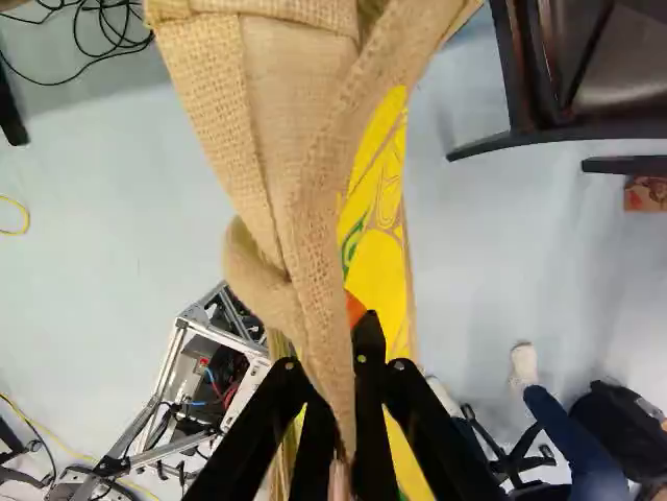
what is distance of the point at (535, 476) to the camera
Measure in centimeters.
140.0

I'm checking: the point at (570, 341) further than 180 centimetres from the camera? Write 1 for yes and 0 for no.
0

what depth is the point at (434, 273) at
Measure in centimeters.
108.6

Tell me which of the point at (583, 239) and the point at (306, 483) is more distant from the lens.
point at (583, 239)

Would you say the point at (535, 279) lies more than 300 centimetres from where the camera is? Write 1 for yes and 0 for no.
0

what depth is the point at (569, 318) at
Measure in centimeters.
115.0

